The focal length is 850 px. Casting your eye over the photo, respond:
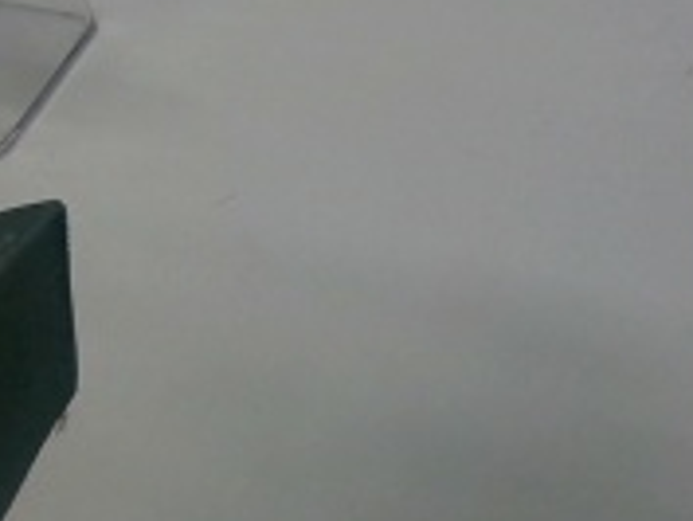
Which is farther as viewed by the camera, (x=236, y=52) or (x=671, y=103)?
(x=236, y=52)

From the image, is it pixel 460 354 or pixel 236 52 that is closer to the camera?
pixel 460 354

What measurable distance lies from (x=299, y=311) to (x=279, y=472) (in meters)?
0.035

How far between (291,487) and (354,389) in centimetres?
2.3

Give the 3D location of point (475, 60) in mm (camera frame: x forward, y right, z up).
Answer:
(223, 34, 53)

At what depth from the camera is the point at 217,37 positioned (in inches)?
9.42

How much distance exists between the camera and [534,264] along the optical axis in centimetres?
18.8

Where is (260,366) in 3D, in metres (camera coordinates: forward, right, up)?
(0.181, -0.018, -0.022)

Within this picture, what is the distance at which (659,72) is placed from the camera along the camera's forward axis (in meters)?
0.214

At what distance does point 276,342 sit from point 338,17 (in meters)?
0.103

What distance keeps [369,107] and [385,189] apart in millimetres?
28

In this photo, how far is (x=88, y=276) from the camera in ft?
0.651

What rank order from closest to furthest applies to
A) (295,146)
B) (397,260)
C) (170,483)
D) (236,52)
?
(170,483) < (397,260) < (295,146) < (236,52)

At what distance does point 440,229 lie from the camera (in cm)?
19.5

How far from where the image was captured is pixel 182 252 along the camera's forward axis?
19.9 centimetres

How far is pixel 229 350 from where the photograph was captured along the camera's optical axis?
18.4 cm

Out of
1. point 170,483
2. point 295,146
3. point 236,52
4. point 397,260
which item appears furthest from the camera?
point 236,52

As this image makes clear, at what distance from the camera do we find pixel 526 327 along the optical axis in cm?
17.9

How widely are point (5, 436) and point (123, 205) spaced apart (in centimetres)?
13.4

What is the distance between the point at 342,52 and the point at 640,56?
7.8 cm

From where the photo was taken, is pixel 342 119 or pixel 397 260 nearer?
pixel 397 260

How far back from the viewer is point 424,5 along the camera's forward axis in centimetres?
23.7

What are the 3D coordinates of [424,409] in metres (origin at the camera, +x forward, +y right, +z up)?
(0.172, 0.015, -0.029)
